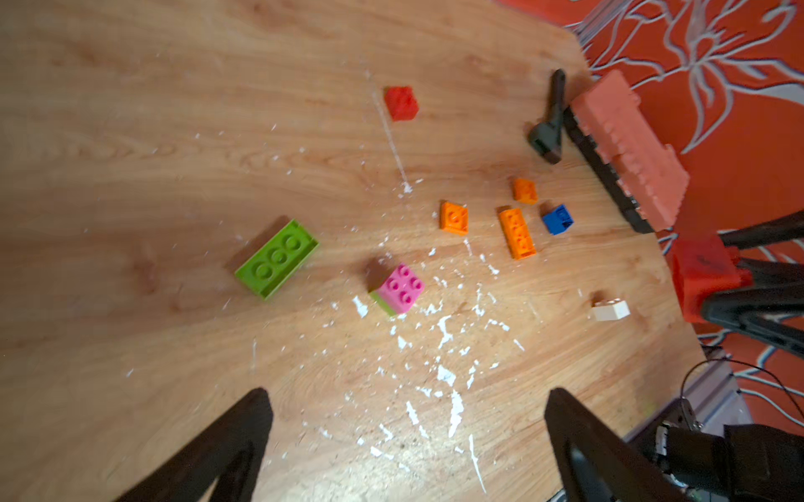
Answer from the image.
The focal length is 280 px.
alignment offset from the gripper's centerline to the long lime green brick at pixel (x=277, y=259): left 11.2 centimetres, down 3.3 centimetres
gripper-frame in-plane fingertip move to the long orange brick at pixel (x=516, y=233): right 14.8 centimetres, down 7.2 centimetres
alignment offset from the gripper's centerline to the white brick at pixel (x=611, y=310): right 28.9 centimetres, down 17.1 centimetres
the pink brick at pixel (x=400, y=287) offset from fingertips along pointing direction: 14.7 centimetres
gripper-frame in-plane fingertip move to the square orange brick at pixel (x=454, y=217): right 5.8 centimetres, down 4.0 centimetres
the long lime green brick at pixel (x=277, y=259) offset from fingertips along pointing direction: 14.9 centimetres
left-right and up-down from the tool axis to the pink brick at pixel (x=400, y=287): left 0.5 centimetres, down 6.0 centimetres
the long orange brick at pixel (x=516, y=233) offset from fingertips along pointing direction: 28.0 centimetres
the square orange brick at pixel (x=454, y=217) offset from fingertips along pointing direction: 25.4 centimetres
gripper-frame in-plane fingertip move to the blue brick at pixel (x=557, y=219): right 21.9 centimetres, down 6.8 centimetres
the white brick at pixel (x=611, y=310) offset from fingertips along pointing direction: 25.2 centimetres
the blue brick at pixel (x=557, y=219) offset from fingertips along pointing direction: 31.5 centimetres
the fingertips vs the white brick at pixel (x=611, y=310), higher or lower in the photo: lower
